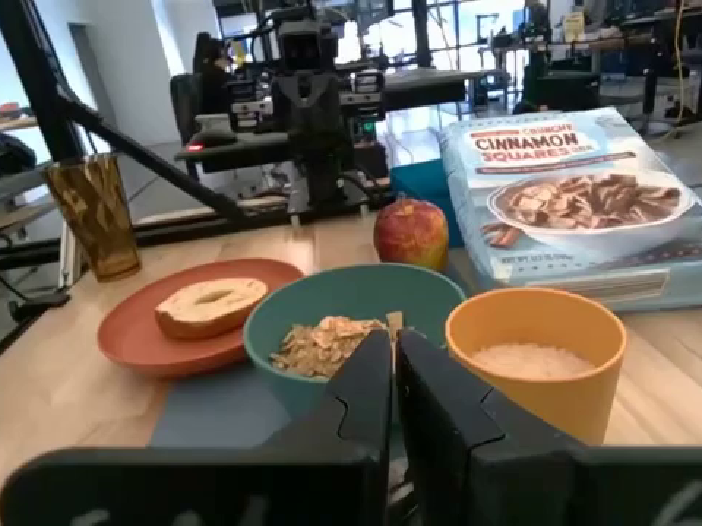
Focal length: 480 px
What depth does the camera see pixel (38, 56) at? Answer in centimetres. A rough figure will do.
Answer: 63cm or so.
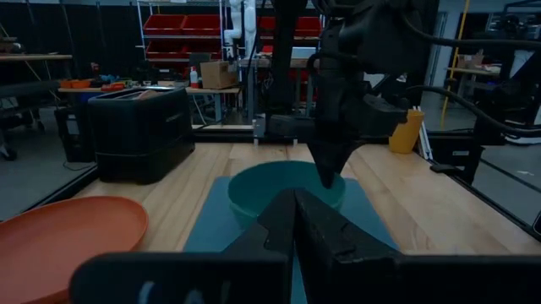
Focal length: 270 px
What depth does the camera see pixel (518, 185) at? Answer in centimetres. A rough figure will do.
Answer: 257cm or so.
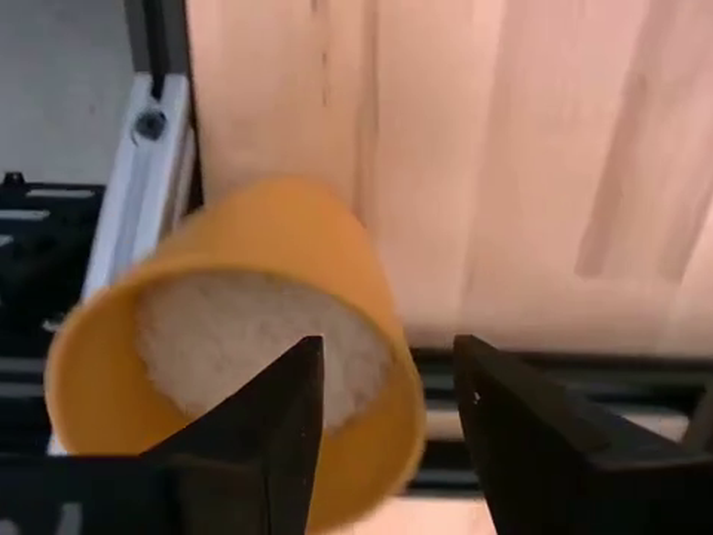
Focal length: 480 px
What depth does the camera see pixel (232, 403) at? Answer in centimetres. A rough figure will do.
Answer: 7cm or so.
